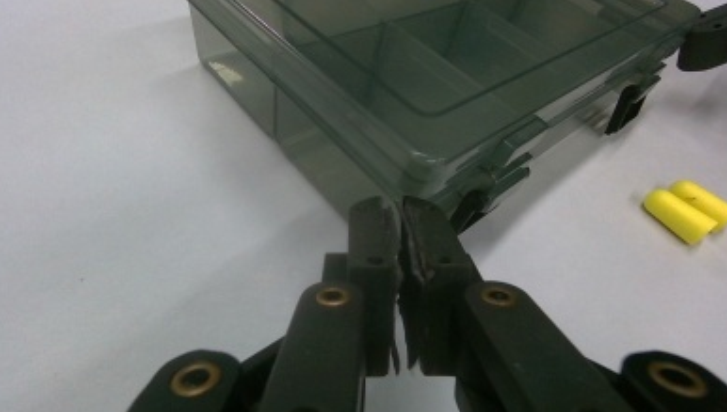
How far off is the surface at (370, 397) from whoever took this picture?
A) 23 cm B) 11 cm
B)
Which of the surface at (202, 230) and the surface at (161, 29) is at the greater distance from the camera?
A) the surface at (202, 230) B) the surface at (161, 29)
B)
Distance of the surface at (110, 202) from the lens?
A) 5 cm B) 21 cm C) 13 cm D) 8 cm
C)
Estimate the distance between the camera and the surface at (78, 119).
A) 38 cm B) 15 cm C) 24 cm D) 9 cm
B)
